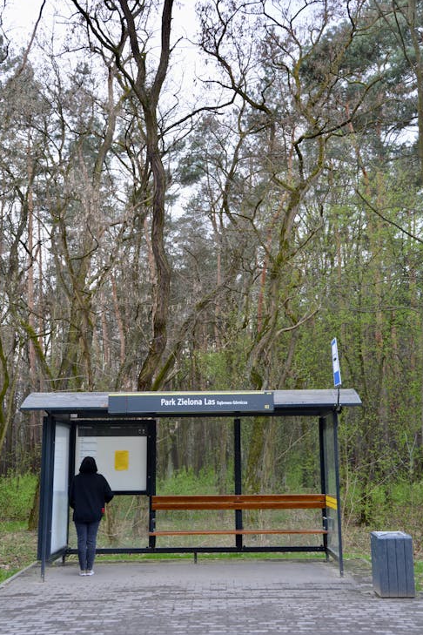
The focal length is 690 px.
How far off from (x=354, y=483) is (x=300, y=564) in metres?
5.59

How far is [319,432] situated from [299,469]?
70.5 inches

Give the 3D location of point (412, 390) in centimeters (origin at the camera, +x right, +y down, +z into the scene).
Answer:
(505, 184, 1734)

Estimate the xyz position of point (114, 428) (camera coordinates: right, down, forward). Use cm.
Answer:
(-158, 182, 1123)

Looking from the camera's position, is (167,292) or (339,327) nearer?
(167,292)

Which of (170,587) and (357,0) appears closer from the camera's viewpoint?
(170,587)

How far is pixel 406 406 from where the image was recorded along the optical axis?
57.8 feet

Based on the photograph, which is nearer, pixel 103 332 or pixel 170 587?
pixel 170 587

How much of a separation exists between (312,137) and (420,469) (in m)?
8.62

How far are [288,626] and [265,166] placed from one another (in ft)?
45.4

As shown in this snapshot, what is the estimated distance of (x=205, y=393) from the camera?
9.86m

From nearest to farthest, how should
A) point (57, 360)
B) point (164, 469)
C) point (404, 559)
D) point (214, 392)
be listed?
point (404, 559)
point (214, 392)
point (164, 469)
point (57, 360)

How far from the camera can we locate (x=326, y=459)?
37.1 feet

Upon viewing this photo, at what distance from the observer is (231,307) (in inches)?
836

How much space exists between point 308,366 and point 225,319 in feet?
11.4

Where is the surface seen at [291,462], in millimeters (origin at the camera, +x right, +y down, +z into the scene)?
(1604, 2909, 13879)

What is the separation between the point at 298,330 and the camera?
1969cm

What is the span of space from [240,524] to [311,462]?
2.17 meters

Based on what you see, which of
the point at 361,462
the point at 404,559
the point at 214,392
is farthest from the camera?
the point at 361,462

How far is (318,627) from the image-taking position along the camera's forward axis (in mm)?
6574

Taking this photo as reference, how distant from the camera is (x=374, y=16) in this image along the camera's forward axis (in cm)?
1652

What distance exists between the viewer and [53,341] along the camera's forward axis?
2352 centimetres

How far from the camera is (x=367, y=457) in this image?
17210mm
